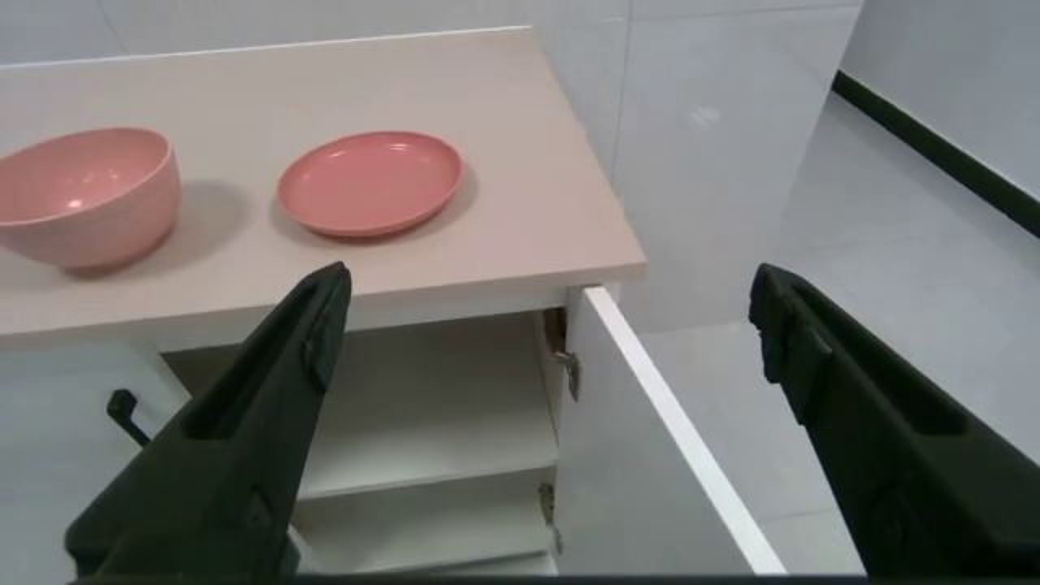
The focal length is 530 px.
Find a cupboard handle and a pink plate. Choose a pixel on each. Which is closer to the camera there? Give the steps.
Cupboard handle: at (124, 400), depth ≈ 45.5 cm
Pink plate: at (374, 181), depth ≈ 51.2 cm
Comparison: 45.5 < 51.2
Closer: cupboard handle
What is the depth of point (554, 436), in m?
0.706
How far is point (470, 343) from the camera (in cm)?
81.2
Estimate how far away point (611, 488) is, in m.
0.476
